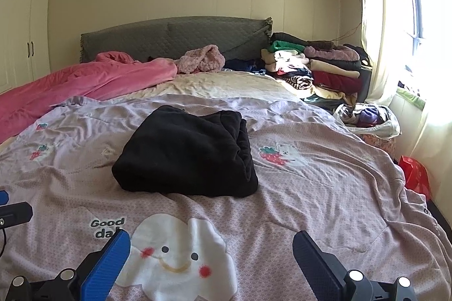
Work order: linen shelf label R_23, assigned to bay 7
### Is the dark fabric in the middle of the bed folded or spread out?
Folded

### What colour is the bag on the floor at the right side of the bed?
Red

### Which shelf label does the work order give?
R_23

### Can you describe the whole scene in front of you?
I'm facing a bed with a patterned cover, and a dark piece of fabric sits in the middle of it. Pink bedding lies to the left, and a pile of clothes or fabric is stacked at the back right near a curtained window. Two gripper arms with blue parts reach in at the bottom of the view.

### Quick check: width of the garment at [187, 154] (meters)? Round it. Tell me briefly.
Something like 0.18 m.

